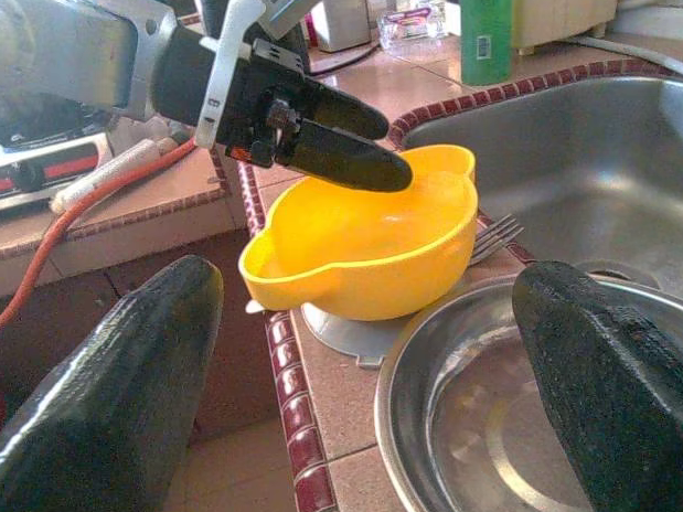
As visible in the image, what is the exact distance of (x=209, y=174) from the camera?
2.460 feet

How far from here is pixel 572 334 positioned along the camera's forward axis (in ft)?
0.250

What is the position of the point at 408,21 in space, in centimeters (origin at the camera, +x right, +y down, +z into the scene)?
(11.4, -39.8, 74.6)

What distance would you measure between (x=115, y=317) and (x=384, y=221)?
0.686 feet

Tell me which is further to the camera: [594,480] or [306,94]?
[306,94]

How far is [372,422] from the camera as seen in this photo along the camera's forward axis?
7.89 inches

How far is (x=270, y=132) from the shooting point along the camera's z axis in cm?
22.2

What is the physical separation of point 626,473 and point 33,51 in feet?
0.827

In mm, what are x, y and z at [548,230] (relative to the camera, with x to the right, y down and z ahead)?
(256, -32, 548)

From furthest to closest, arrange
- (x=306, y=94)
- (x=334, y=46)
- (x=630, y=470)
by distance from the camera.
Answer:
(x=334, y=46) → (x=306, y=94) → (x=630, y=470)

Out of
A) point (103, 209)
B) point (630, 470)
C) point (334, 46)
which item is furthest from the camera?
point (334, 46)

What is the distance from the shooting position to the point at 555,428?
0.083 meters

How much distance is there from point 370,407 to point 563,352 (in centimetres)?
14.0

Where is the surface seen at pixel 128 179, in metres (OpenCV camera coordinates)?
(-0.348, -0.126, 0.719)

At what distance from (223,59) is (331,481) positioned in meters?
0.191

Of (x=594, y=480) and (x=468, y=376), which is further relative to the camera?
(x=468, y=376)

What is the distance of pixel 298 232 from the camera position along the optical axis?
0.826 ft

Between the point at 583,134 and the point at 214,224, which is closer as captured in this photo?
the point at 583,134

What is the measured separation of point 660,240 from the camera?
1.598 ft

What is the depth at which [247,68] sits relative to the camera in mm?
209

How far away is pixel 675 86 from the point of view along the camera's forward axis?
46.5 cm

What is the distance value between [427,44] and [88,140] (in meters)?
0.581

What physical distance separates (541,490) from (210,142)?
20.4 cm
